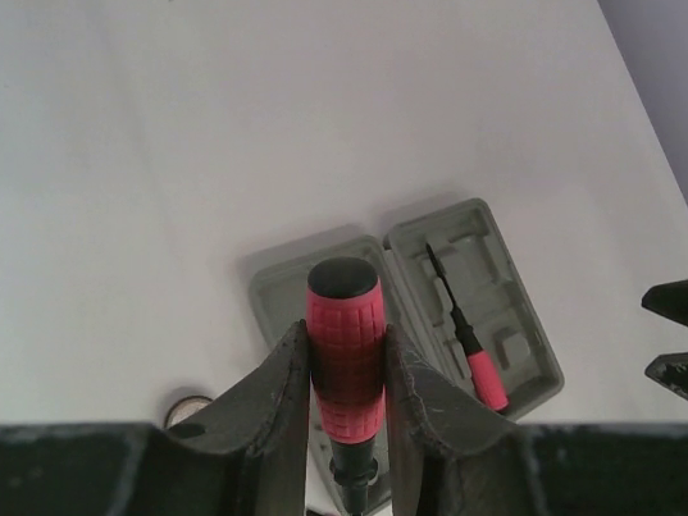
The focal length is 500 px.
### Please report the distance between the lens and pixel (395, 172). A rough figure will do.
Roughly 0.48 m.

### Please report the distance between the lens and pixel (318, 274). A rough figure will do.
Roughly 0.13 m.

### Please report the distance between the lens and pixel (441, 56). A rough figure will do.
Roughly 0.55 m.

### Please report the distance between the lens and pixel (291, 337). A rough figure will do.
Roughly 0.13 m.

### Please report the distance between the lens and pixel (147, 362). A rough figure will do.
Roughly 0.35 m.

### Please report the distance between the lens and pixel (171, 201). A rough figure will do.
Roughly 0.39 m.

